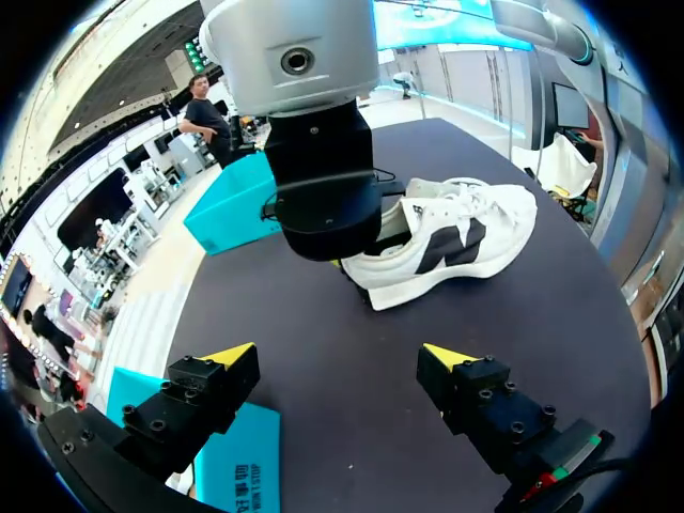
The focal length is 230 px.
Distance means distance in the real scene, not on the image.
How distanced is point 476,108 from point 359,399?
4766 mm

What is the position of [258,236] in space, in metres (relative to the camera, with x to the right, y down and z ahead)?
(-0.211, -0.065, 0.556)

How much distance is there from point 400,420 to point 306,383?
0.139 metres

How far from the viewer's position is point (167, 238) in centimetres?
318.1

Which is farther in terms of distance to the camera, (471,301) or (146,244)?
(146,244)

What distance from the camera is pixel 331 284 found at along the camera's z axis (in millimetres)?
392

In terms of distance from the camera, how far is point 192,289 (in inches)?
20.38

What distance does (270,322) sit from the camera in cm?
37.4

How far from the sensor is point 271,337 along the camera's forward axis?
352 mm

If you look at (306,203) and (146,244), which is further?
(146,244)

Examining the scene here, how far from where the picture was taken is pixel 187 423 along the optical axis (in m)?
0.040

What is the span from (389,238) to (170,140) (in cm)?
827.6

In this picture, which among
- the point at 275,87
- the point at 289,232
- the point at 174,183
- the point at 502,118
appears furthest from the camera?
the point at 174,183

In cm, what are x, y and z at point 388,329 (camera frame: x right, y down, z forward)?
(6.9, 9.6, 30.6)

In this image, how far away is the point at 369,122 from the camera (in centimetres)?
368.4

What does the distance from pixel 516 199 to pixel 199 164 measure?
7881 millimetres

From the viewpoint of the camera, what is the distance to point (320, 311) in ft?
1.186

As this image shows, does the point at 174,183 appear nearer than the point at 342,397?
No

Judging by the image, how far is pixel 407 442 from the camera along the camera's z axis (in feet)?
0.635

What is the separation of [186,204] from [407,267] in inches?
210.75

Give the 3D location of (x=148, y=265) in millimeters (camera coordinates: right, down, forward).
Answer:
(-3250, 62, 2809)

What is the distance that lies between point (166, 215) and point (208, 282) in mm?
5727

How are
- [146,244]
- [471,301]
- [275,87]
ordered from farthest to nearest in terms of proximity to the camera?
[146,244], [471,301], [275,87]
